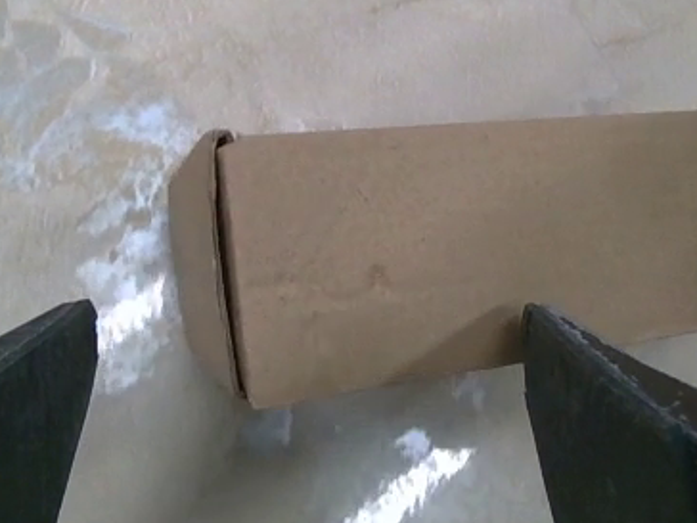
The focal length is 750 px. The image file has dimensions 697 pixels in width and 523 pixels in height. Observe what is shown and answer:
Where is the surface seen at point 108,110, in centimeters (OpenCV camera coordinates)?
(-7.7, -4.8, 23.5)

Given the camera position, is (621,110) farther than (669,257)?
Yes

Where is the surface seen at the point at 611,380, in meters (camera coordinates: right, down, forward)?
(0.037, 0.016, 0.105)

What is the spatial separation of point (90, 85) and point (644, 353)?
0.686 ft

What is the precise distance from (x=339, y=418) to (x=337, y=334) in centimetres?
9.4

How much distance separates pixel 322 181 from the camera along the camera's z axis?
0.144m

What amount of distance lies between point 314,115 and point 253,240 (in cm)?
12.3

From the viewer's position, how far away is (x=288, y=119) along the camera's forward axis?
0.823 ft

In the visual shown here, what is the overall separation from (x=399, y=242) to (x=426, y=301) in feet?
0.042

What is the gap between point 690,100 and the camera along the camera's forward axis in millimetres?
300

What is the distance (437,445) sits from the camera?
0.238 metres

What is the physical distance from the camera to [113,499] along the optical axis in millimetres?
210

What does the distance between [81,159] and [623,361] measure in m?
0.175

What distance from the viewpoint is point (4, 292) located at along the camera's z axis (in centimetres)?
21.5

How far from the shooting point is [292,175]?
0.142 metres

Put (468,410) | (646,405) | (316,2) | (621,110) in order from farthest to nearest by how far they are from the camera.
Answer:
1. (621,110)
2. (316,2)
3. (468,410)
4. (646,405)

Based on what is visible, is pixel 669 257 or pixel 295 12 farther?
pixel 295 12

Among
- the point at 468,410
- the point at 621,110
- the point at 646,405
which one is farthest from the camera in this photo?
the point at 621,110

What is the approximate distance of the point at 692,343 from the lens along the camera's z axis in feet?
0.892

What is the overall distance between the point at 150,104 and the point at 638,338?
163mm

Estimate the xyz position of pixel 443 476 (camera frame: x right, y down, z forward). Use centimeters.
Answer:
(2.9, 6.6, 23.6)

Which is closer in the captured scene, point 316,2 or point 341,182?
point 341,182

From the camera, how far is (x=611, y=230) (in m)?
0.160
